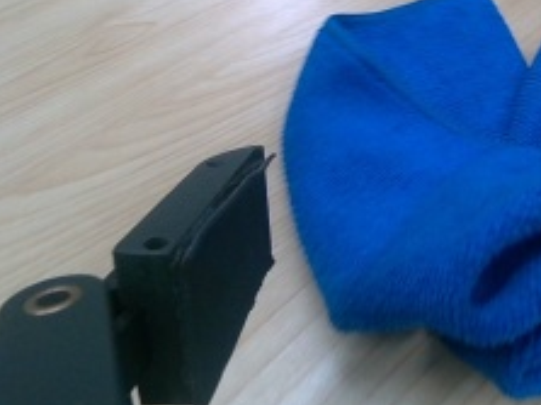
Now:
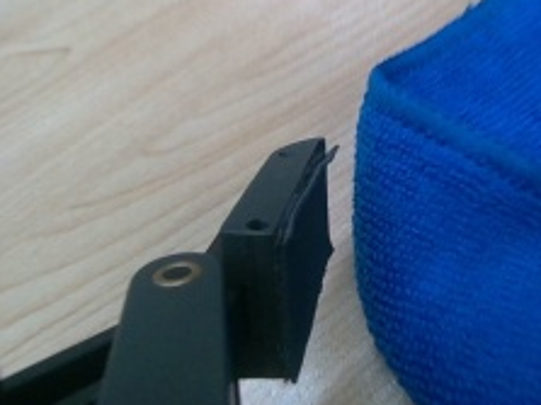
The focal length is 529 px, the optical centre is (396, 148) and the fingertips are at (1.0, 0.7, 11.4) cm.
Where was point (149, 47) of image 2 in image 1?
[206, 24]
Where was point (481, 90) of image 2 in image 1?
[402, 46]
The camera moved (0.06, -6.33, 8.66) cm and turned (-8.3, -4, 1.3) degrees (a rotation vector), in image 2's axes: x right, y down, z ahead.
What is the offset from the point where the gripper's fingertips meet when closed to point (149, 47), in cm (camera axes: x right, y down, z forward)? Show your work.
In image 1: (206, 24)
Lens distortion: small
Corrected for the turn = (206, 24) rotated by (8.3, 4, -1.3) degrees = (236, -52)
Shift in y = -52 − 47 = -99 px
Pixels from centre = -52 − 148 = -200 px
Depth = (focal length × move down − pixels from centre × move ahead) ÷ shift = (529 × (-6.33) − (-200) × 8.66) ÷ (-99) = (-3348.57 − (-1732)) ÷ (-99) = -1616.57 ÷ (-99) = 16.3 cm
Right of the camera = (x − centre x) × depth ÷ focal length = (149 − 396) × 16.3 ÷ 529 = -7.6 cm
Down from the camera = (y − centre y) × depth ÷ focal length = (47 − 148) × 16.3 ÷ 529 = -3.1 cm
Offset = (right, down, depth) − fingertips = (-7.6, -3.1, 16.3) − (1.0, 0.7, 11.4) = (-8.6, -3.8, 4.9) cm
If I closed now, would that point be between the fingertips? no
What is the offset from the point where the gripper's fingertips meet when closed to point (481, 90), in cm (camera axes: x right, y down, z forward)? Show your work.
In image 1: (402, 46)
Lens distortion: small
Corrected for the turn = (402, 46) rotated by (8.3, 4, -1.3) degrees = (437, -37)
Shift in y = -37 − 90 = -127 px
Pixels from centre = -37 − 148 = -185 px
Depth = (focal length × move down − pixels from centre × move ahead) ÷ shift = (529 × (-6.33) − (-185) × 8.66) ÷ (-127) = (-3348.57 − (-1602.1)) ÷ (-127) = -1746.47 ÷ (-127) = 13.8 cm
Right of the camera = (x − centre x) × depth ÷ focal length = (481 − 396) × 13.8 ÷ 529 = 2.2 cm
Down from the camera = (y − centre y) × depth ÷ focal length = (90 − 148) × 13.8 ÷ 529 = -1.5 cm
Offset = (right, down, depth) − fingertips = (2.2, -1.5, 13.8) − (1.0, 0.7, 11.4) = (1.2, -2.2, 2.4) cm
If I closed now, would that point be between the fingertips? no
